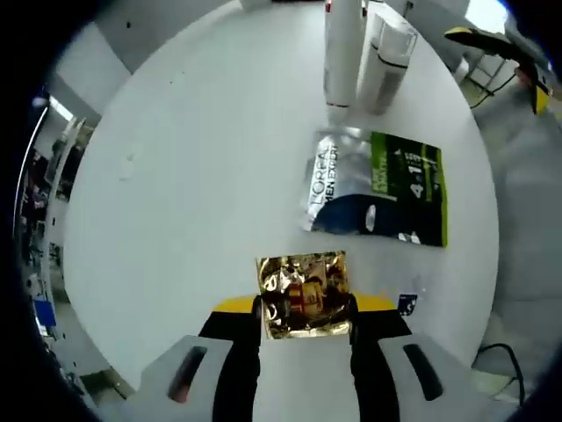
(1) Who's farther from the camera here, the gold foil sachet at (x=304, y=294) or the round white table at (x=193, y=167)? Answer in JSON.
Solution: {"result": "round white table"}
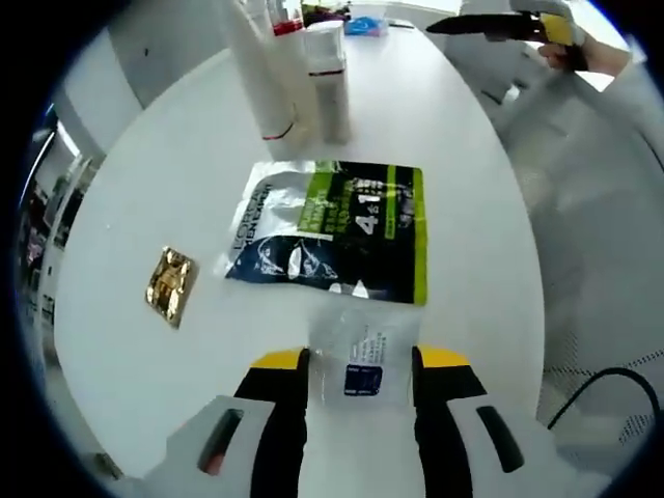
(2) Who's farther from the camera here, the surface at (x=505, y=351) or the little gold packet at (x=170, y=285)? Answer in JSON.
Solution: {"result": "little gold packet at (x=170, y=285)"}
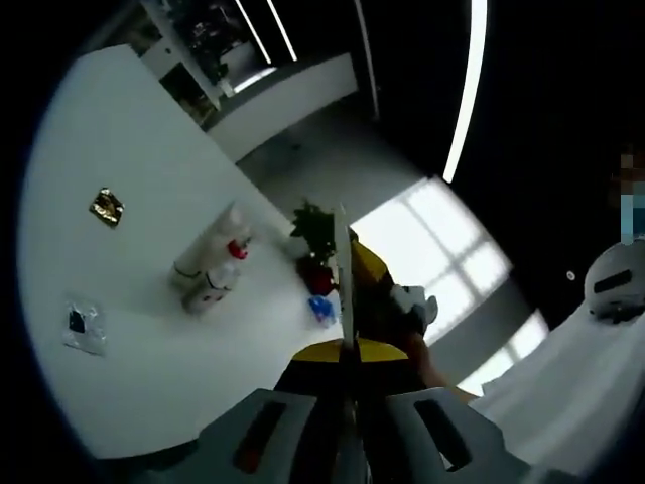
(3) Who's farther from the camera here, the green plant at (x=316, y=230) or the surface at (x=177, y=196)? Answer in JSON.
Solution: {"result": "green plant at (x=316, y=230)"}
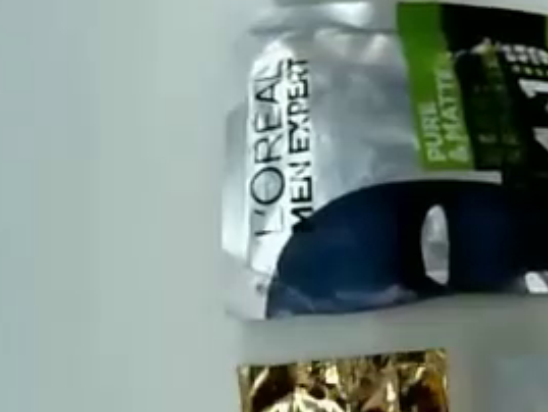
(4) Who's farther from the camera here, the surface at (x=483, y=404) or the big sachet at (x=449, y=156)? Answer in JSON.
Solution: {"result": "big sachet at (x=449, y=156)"}
